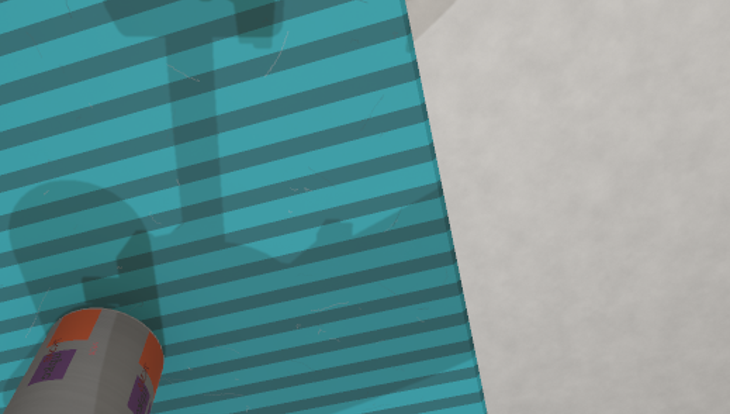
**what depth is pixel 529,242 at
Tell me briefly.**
Estimated at 1.324 meters.

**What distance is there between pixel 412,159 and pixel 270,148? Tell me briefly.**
Around 0.054 meters, point to point.

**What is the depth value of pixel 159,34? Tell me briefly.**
0.200 meters or so.

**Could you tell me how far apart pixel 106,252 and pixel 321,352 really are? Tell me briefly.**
It comes to 0.105 meters.

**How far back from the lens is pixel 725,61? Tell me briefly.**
1.165 meters or so.

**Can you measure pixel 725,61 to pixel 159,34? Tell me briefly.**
It's about 1.212 meters.

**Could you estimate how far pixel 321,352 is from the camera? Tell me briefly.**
The depth is 0.276 meters.

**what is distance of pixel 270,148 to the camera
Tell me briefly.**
Somewhere near 0.225 meters.

